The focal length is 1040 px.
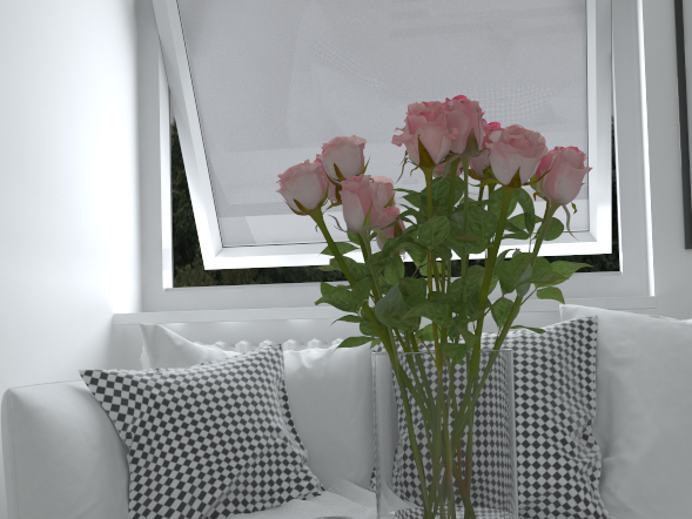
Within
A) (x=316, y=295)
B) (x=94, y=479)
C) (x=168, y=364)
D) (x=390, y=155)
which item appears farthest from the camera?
(x=390, y=155)

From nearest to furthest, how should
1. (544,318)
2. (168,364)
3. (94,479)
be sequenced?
(94,479) < (168,364) < (544,318)

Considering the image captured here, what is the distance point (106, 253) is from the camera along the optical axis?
110 inches

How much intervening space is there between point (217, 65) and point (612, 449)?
1670mm

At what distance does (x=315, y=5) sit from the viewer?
118 inches

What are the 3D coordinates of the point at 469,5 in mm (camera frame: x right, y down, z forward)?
(346, -714, 2946)

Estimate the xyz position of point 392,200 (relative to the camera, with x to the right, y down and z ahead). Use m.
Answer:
(0.06, -0.08, 1.34)

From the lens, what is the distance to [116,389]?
2.07 m

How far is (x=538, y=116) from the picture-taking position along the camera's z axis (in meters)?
3.06

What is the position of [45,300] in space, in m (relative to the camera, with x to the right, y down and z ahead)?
(-0.71, 0.10, 2.44)

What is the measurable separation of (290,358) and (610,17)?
1.32m

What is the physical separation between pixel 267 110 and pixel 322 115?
0.17 metres

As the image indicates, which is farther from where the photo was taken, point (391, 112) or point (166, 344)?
point (391, 112)

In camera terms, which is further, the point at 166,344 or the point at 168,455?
the point at 166,344

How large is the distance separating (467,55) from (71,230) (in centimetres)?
123

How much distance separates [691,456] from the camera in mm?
2038

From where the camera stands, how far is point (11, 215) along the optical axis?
230cm

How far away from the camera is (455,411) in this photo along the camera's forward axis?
1.13 meters

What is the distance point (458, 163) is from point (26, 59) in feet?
4.85

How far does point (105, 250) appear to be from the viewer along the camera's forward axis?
2791mm

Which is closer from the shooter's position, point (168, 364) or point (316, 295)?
point (168, 364)

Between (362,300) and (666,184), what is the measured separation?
5.68 ft

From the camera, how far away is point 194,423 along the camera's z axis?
205 cm
